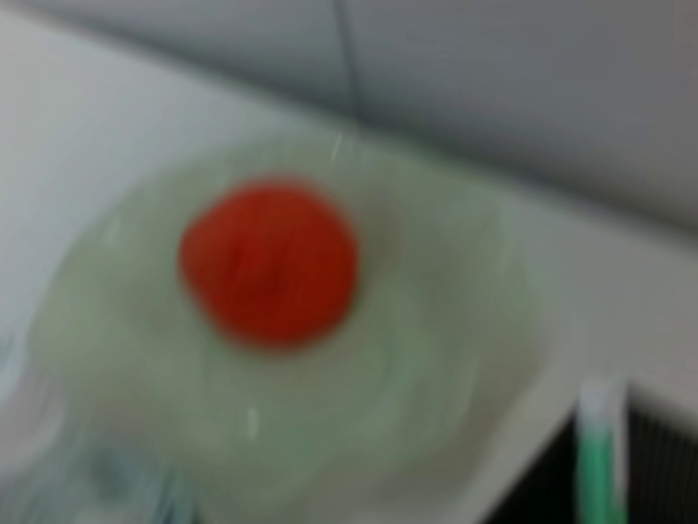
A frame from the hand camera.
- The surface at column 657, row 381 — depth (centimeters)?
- Approx. 42.7 cm
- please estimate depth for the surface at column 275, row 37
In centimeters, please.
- Approx. 60.8 cm
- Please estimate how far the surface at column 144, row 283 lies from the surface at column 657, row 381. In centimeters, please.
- Approx. 24.5 cm
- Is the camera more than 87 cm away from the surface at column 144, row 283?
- Nope
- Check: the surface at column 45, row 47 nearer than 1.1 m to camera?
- Yep
